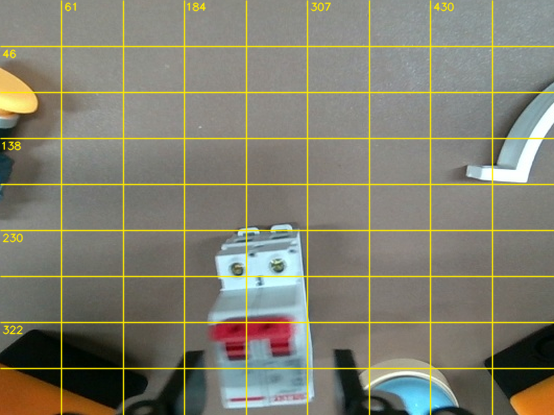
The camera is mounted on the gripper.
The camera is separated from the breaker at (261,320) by 157 millimeters.
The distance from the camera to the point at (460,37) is 188 millimeters.
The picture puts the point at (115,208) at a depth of 219 millimeters.
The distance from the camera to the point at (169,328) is 233 millimeters.
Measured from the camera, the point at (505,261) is 210 millimeters away.
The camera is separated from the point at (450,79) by 193 millimeters.
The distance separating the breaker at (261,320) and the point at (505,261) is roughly 140 millimeters.
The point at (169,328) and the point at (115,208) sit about 75 millimeters from each other.
